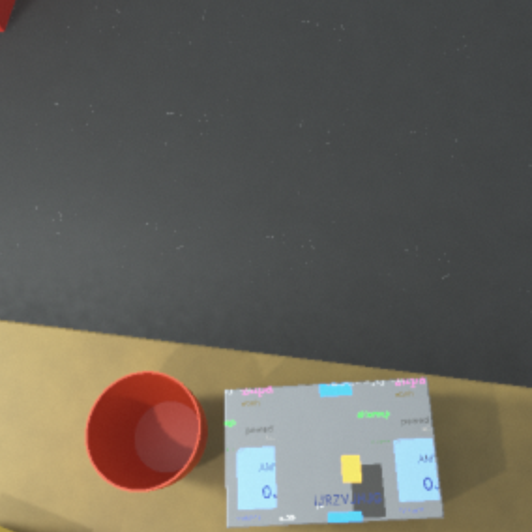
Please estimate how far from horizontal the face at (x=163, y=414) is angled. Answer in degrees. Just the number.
1
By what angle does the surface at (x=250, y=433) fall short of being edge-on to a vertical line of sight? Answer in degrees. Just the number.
90
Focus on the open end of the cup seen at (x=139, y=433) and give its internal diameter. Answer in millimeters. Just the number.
80
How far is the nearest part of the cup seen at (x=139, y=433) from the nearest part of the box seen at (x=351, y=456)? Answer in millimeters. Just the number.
18
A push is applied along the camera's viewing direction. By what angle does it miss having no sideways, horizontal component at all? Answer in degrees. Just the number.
21
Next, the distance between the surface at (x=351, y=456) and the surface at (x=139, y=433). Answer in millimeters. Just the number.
185
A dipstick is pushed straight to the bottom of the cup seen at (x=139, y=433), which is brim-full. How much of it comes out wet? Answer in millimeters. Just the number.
68
